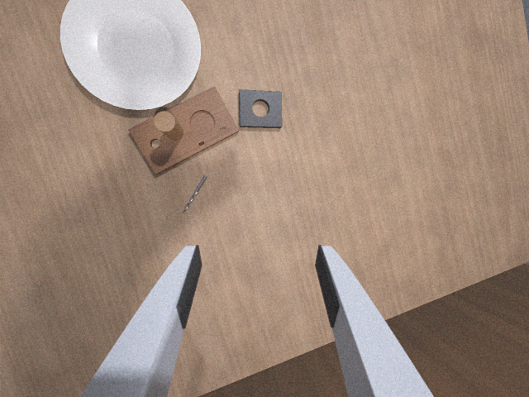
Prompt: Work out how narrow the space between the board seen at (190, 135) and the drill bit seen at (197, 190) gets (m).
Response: 0.04 m

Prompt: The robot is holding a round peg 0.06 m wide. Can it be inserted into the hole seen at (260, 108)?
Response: No

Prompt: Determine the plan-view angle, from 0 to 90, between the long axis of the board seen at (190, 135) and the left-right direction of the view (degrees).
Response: 29°

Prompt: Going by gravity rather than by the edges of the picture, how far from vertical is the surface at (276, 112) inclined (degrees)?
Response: 90°

